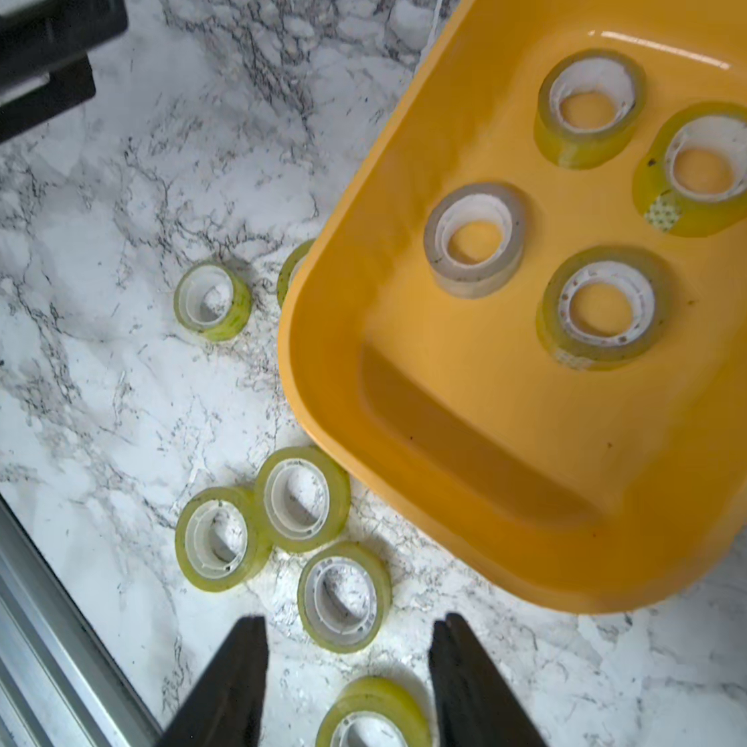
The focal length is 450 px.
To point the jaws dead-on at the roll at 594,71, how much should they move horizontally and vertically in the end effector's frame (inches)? 4.4 right / 4.7 up
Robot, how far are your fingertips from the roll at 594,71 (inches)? 9.8
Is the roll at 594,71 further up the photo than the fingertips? yes
